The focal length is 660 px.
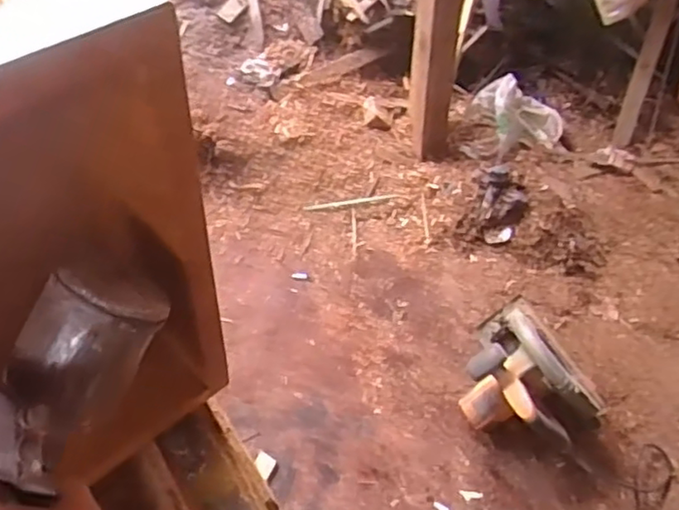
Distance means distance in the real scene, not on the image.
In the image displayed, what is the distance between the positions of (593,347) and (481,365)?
0.305 m

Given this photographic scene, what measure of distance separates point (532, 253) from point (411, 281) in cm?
29.4

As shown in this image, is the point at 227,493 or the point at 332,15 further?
the point at 332,15

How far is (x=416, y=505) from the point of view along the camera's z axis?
4.353 ft

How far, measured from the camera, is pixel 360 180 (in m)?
1.763

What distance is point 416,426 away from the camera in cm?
144.9

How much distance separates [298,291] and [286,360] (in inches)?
7.78

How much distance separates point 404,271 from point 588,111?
0.774 m

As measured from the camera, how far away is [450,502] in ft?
4.386

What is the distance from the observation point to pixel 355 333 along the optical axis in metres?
1.587

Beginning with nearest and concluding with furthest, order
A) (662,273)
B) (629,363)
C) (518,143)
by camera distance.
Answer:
1. (629,363)
2. (662,273)
3. (518,143)

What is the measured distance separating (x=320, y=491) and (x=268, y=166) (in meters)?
0.870

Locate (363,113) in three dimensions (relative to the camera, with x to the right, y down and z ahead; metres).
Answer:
(0.068, -0.407, 1.880)

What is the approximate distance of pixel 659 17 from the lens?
1795 millimetres

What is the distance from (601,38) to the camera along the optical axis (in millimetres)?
1865

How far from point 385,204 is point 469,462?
2.236 feet

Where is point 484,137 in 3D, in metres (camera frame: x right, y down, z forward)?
(0.398, -0.321, 1.796)

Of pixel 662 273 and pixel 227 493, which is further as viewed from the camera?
pixel 662 273

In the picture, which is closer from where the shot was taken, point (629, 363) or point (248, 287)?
point (629, 363)

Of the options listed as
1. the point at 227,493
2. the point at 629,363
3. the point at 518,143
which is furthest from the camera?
the point at 518,143

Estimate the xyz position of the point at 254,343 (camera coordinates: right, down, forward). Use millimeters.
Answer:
(-193, 200, 1491)

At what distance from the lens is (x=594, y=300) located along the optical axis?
1544 mm

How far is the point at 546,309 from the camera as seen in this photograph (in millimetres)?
1513
